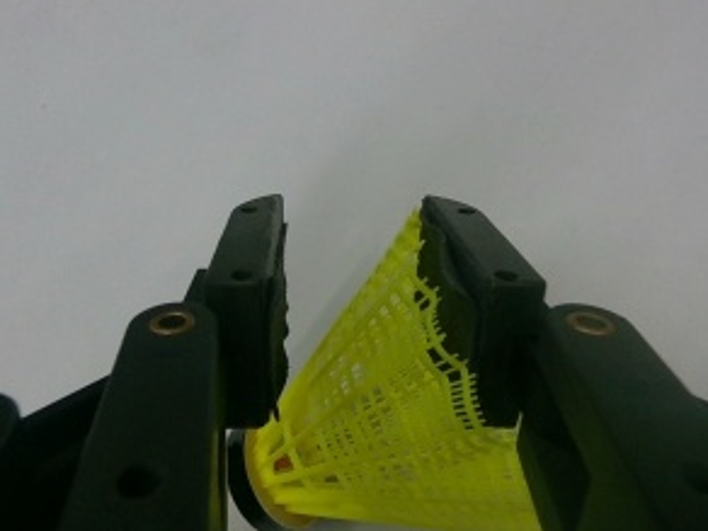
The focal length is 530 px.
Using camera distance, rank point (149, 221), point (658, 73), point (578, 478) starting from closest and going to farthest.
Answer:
point (578, 478) < point (658, 73) < point (149, 221)

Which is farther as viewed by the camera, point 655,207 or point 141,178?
point 141,178

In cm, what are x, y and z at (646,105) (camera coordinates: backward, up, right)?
(-14.4, 4.3, 7.7)

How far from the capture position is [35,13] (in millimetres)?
210

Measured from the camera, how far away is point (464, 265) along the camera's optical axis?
0.09m

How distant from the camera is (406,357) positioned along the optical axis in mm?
107

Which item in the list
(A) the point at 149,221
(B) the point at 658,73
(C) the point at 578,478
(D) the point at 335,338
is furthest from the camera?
(A) the point at 149,221

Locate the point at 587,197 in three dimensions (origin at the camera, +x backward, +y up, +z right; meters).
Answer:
(-0.140, 0.018, 0.060)

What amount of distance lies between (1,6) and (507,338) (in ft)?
0.83

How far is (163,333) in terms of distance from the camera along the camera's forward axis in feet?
0.24

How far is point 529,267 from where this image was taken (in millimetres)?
84

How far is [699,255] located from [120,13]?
0.689 feet

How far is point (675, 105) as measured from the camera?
143 millimetres

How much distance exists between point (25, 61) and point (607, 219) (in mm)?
219

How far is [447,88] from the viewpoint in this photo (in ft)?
0.52

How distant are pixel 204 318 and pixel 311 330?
0.07 meters

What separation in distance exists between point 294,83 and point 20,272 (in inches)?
4.45

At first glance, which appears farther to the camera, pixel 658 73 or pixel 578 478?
pixel 658 73

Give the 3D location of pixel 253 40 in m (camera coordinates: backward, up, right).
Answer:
(-0.180, 0.078, -0.035)

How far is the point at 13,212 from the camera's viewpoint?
181 millimetres

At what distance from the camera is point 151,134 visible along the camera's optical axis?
17.8 centimetres

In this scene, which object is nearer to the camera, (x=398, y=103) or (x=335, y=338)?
(x=335, y=338)

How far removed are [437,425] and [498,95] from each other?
98mm
